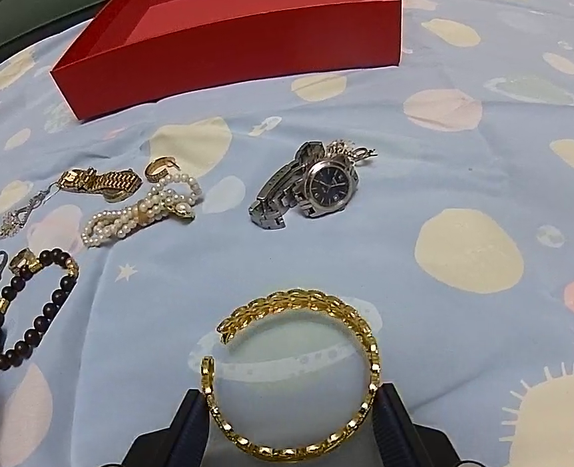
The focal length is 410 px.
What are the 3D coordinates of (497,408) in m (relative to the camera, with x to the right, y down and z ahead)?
(0.075, 0.059, 0.121)

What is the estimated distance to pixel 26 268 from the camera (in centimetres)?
20.0

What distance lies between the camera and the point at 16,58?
43.2 cm

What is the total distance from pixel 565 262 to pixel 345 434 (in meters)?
0.122

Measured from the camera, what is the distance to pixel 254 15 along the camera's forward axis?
0.223 m

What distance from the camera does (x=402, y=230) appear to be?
17.4 centimetres

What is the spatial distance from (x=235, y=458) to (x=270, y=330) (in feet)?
0.167

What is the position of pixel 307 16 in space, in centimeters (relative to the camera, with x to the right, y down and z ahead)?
(1.2, -13.2, 22.5)

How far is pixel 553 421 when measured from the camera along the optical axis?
11.4 centimetres

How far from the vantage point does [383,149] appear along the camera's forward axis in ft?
0.675

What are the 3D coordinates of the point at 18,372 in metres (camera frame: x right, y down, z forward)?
(-0.130, 0.062, 0.159)

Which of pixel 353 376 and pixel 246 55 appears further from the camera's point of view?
pixel 246 55

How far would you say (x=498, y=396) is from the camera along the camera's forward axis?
12.4cm

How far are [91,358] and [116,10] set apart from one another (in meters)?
0.336

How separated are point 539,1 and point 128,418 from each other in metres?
0.504

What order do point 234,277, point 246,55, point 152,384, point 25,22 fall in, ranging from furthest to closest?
point 25,22 → point 246,55 → point 234,277 → point 152,384

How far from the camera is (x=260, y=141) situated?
22.1 centimetres

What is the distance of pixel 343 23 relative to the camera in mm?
230

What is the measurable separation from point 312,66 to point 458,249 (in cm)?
15.8

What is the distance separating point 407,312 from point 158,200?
0.135 meters

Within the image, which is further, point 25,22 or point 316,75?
point 25,22

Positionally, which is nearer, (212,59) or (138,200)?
(138,200)

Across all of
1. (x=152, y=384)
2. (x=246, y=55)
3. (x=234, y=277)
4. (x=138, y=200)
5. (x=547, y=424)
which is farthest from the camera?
(x=246, y=55)
